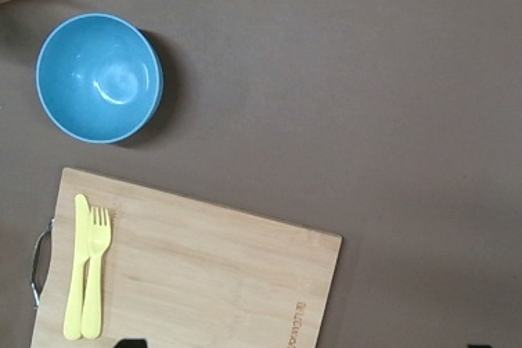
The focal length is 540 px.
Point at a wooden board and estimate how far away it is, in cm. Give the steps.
Location: (211, 305)
Edge pixels: (48, 266), (318, 334)
Apparent size = √((318 − 48)² + (334 − 266)²) = 278 px
Real size ≈ 32.7 cm
Depth = focal length × real size / apparent size = 540 × 32.7 / 278 = 63.5 cm
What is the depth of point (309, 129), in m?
0.607
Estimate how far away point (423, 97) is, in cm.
59.6
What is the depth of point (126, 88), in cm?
60.0
